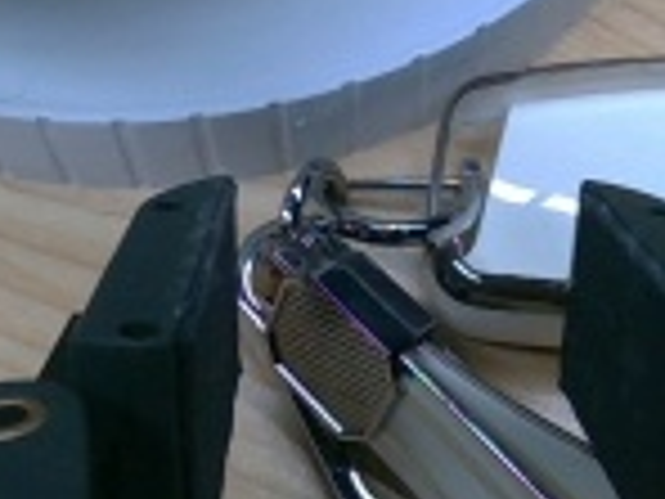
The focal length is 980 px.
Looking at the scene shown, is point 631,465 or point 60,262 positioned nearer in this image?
point 631,465

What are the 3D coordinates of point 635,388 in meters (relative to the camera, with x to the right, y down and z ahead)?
(0.025, 0.012, 0.082)

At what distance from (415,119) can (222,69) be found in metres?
0.028

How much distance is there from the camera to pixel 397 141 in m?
0.139

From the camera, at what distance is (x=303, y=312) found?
0.360 ft

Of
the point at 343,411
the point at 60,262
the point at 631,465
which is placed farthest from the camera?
the point at 60,262

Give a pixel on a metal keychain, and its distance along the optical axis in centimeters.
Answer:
[388, 384], 10.4 centimeters

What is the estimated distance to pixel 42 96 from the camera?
129 millimetres

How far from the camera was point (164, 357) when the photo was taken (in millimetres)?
70

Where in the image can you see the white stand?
(276, 56)

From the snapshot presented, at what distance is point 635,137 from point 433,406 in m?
0.048

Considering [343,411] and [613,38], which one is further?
[613,38]

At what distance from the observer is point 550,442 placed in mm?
100

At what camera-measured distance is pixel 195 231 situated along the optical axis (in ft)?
0.285

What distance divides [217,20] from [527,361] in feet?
0.204

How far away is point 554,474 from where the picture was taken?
97 millimetres

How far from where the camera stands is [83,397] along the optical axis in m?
0.069

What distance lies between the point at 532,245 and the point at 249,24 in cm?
4.9

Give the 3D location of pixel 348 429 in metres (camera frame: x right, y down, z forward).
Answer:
(0.002, 0.020, 0.110)
